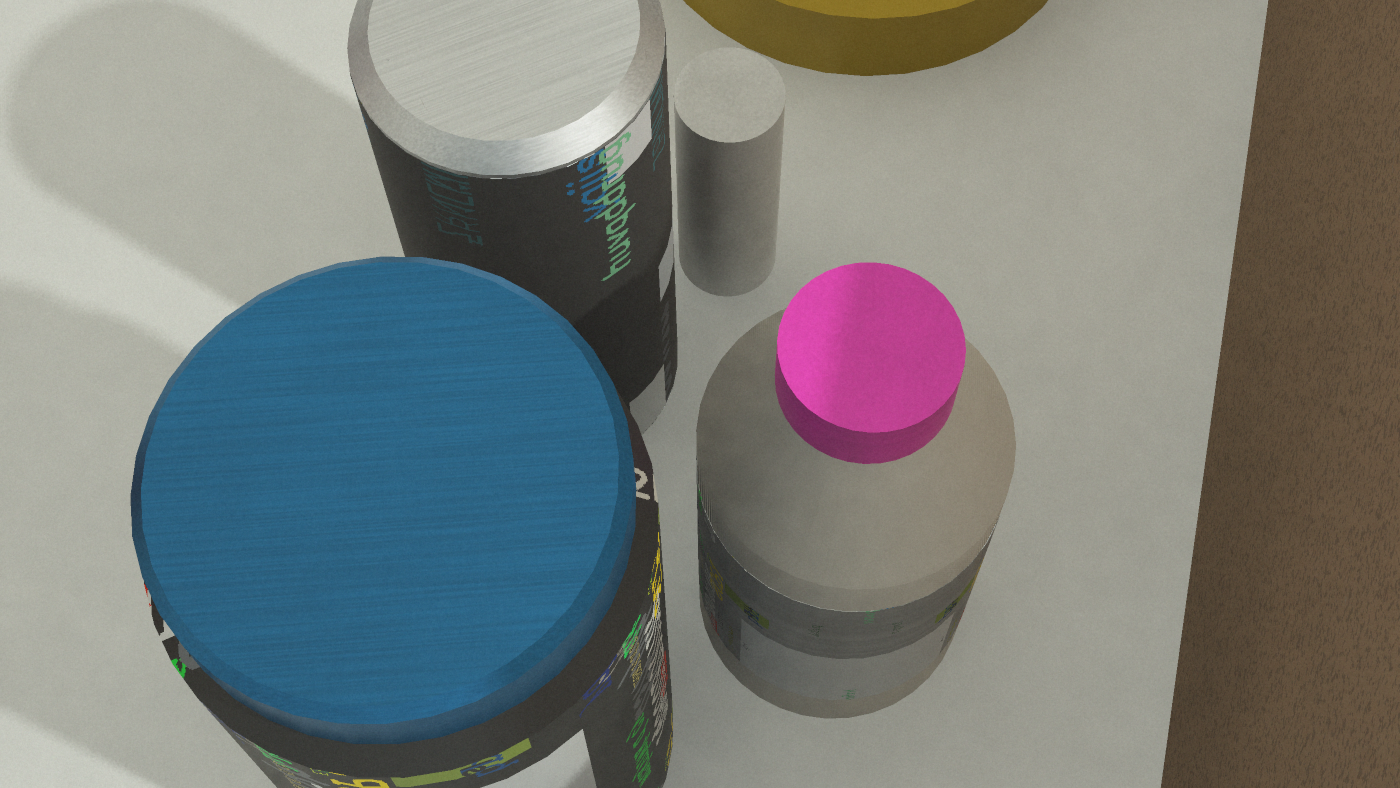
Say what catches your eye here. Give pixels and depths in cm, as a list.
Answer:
- cylinder (728, 168): 40.2 cm
- jar (409, 538): 27.4 cm

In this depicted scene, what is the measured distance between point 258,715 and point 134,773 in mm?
144

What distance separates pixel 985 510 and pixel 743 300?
129mm

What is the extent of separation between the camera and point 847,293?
317 mm

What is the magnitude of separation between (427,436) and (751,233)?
16.2 centimetres

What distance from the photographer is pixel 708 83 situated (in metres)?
0.399

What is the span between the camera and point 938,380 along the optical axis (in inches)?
12.25

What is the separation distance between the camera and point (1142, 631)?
421 mm

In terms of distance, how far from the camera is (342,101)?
47.7 cm

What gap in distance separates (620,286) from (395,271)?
8.2cm

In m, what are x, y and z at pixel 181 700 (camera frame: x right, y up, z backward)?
(-0.109, -0.065, -0.417)

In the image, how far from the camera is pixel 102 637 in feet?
1.386

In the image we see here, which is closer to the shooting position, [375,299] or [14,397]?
[375,299]

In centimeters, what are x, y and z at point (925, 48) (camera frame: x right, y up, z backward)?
(5.4, 8.2, -47.1)

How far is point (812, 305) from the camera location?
0.317 metres

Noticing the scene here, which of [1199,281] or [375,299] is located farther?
[1199,281]

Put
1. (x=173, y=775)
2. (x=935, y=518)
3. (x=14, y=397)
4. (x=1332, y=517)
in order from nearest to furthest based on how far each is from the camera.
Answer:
1. (x=1332, y=517)
2. (x=935, y=518)
3. (x=173, y=775)
4. (x=14, y=397)

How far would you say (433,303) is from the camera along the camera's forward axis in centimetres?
28.9
